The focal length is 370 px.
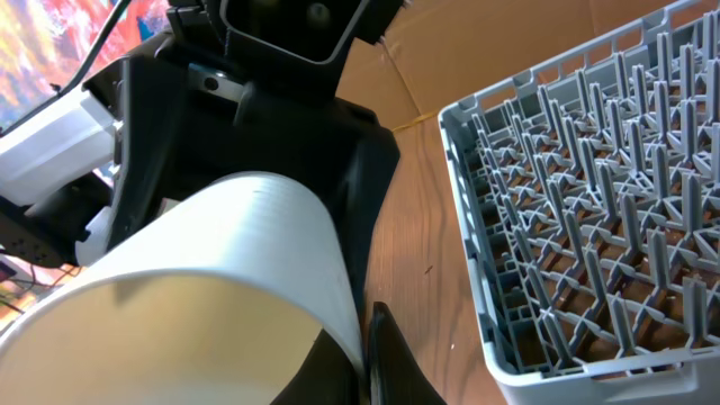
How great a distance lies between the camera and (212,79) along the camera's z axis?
145mm

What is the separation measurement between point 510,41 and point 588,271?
56.1 cm

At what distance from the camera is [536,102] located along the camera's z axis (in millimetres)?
624

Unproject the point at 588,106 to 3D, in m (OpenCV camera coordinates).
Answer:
(0.368, -0.150, 0.574)

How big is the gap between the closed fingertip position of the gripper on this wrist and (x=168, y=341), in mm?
58

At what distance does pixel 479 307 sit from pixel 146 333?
304 millimetres

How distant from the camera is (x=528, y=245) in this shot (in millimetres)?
457

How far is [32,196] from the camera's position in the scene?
29.9 cm

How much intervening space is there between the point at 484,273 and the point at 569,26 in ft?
1.99

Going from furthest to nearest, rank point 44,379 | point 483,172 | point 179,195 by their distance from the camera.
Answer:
point 483,172 → point 179,195 → point 44,379

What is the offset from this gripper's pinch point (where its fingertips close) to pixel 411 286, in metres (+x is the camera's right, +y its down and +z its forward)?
(0.080, 0.090, 0.441)

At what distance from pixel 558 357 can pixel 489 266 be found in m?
0.12

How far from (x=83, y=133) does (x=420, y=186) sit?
54.5 cm

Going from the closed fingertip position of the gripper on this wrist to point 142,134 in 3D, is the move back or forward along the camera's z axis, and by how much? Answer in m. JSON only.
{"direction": "forward", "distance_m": 0.028}

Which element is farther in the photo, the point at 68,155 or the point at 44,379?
the point at 68,155

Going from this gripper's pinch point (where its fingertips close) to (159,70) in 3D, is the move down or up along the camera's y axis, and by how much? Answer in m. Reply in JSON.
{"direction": "up", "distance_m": 0.080}

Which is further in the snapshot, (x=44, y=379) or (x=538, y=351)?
(x=538, y=351)

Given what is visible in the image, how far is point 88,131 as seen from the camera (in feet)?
0.83

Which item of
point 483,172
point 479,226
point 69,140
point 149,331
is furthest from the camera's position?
point 483,172

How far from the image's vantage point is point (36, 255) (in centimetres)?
32.8

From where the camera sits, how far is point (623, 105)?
551mm

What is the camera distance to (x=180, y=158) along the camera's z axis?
0.15m

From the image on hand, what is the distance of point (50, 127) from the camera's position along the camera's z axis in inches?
9.96

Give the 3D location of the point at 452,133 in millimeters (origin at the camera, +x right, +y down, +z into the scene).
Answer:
(167, -117, 634)

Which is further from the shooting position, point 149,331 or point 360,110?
point 360,110

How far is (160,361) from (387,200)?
0.63 m

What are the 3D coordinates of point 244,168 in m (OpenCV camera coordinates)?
(-0.049, -0.014, 0.160)
